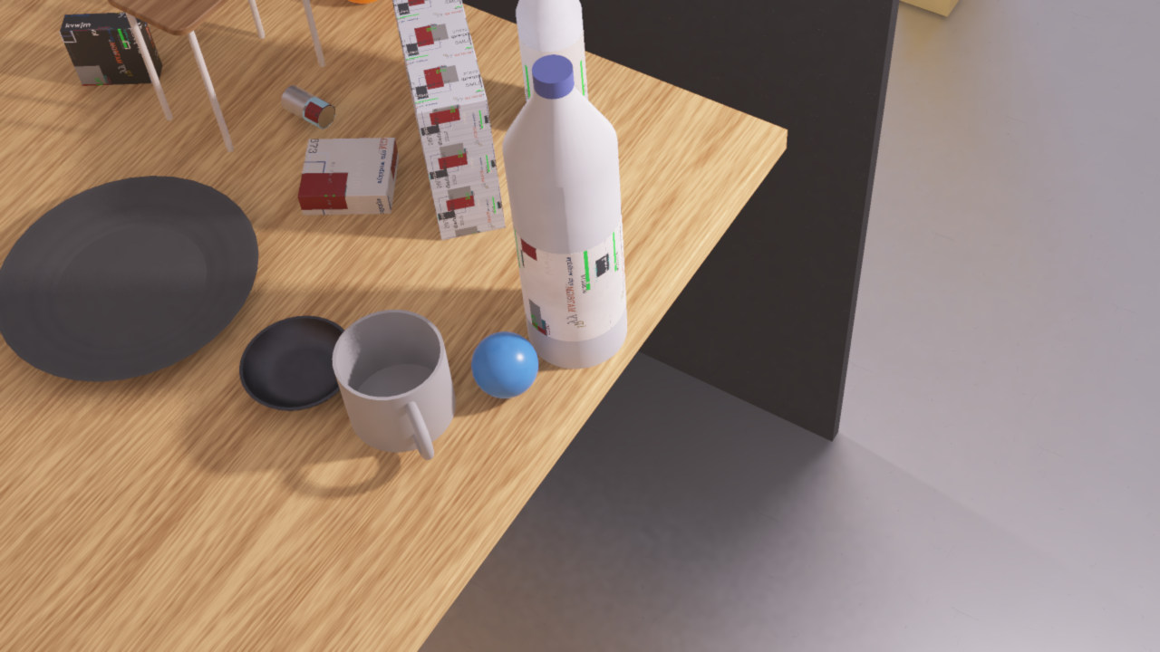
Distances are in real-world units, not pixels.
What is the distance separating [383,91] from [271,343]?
331 mm

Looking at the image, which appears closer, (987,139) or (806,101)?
(806,101)

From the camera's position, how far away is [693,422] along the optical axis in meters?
2.285

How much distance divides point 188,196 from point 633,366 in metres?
1.029

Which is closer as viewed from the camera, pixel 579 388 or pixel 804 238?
pixel 579 388

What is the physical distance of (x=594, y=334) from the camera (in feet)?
4.221

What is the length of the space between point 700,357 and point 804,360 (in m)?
0.195

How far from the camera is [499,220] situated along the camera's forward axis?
1.413m

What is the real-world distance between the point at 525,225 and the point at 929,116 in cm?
161.3

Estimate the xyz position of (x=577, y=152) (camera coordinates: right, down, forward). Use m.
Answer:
(-0.002, -0.128, 1.127)

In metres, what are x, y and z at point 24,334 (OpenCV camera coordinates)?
(-0.495, 0.008, 1.360)

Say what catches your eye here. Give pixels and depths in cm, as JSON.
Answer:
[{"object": "plate", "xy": [127, 278], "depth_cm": 140.7}]

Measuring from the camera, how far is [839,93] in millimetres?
1721

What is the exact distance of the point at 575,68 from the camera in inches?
56.13

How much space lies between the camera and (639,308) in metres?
1.356

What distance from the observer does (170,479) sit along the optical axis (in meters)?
1.275

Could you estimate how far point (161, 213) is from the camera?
1.447 meters

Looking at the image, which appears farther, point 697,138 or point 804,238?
point 804,238
